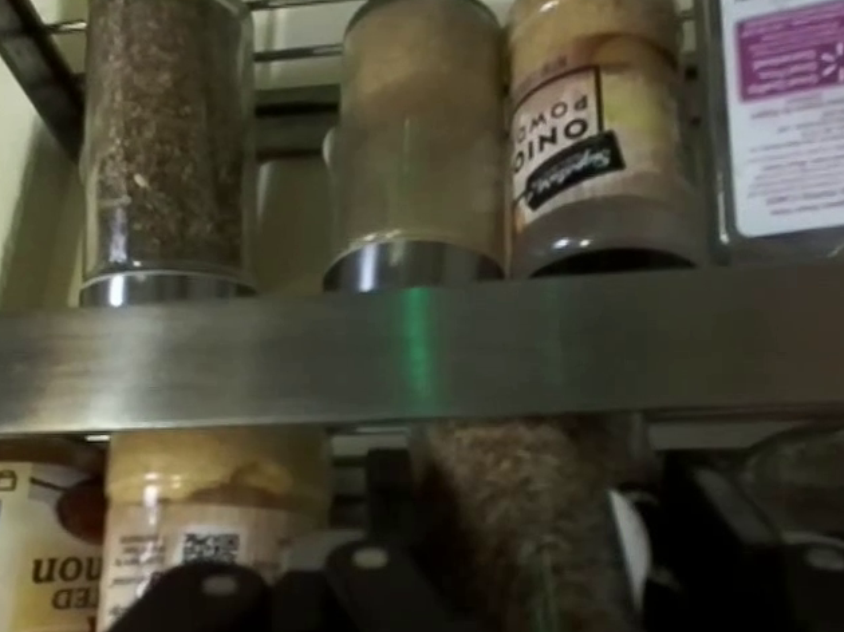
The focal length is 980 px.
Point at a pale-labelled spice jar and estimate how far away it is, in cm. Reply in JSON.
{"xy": [606, 209], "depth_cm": 21.1}
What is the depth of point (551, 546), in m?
0.148
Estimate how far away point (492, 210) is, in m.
0.231
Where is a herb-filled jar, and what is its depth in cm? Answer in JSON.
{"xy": [170, 186], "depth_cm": 23.3}
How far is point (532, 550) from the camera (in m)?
0.148
